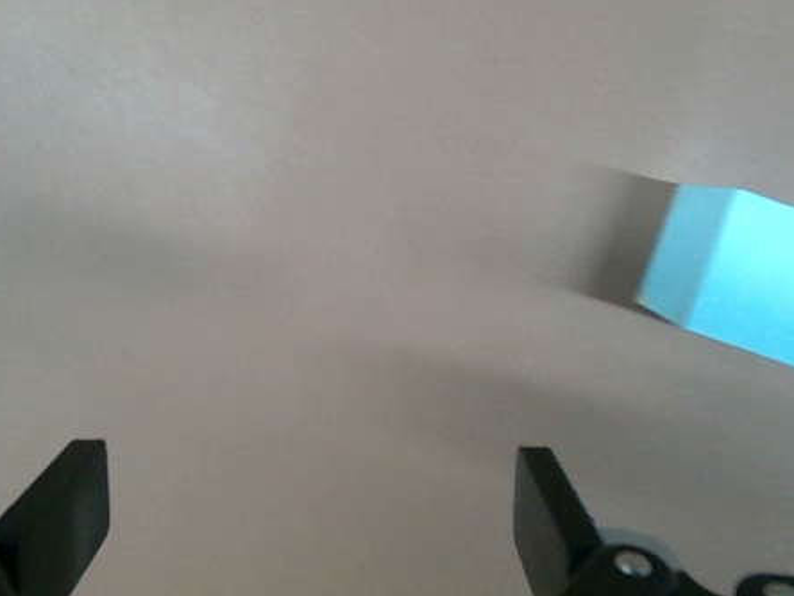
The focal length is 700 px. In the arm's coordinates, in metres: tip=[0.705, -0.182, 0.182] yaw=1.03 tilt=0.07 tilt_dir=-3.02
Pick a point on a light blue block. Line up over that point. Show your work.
Light blue block: at (753, 272)
Going straight down, the gripper lands at: (352, 330)
Error right in the image ≈ 0.168 m
Error up in the image ≈ 0.033 m
Image right, in the arm's axes = (cos(yaw), sin(yaw)) = (cos(1.03), sin(1.03)) = (0.515, 0.857)
Image up, in the arm's axes = (-sin(yaw), cos(yaw)) = (-0.857, 0.515)
Move = error right · image right + error up · image up = 0.168 · (0.515, 0.857) + 0.033 · (-0.857, 0.515) = (0.058, 0.161) m
Goal = tip + move = (0.705, -0.182) + (0.058, 0.161) = (0.763, -0.021) m
Length of the move = √(0.058² + 0.161²) = 0.171 m
Lined up before moving (within 0.02 m)? 0.171 ≥ 0.02, so no
